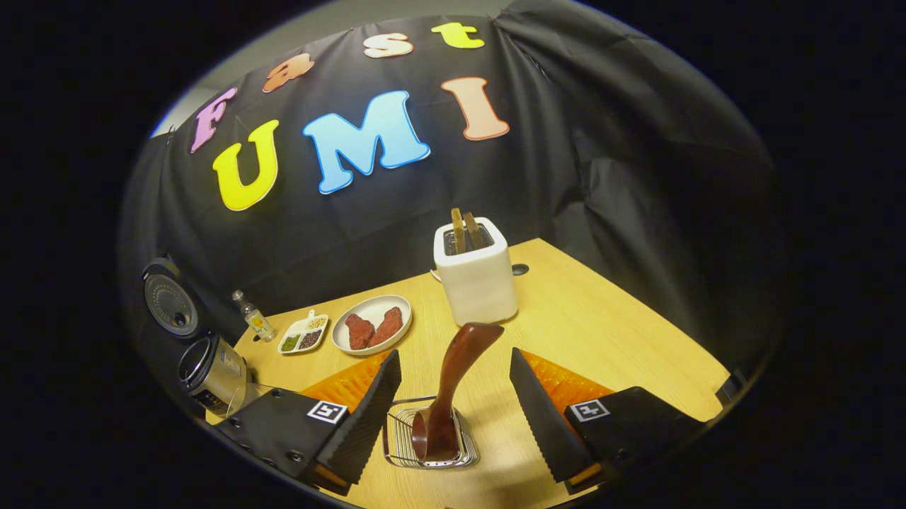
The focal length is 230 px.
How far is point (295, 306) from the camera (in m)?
0.678
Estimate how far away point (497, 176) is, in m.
0.671
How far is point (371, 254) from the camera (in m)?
0.680
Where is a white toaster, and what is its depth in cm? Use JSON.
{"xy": [475, 272], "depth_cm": 33.6}
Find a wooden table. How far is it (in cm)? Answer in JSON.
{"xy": [608, 331], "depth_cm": 28.2}
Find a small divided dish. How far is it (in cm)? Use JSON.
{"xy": [304, 333], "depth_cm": 47.4}
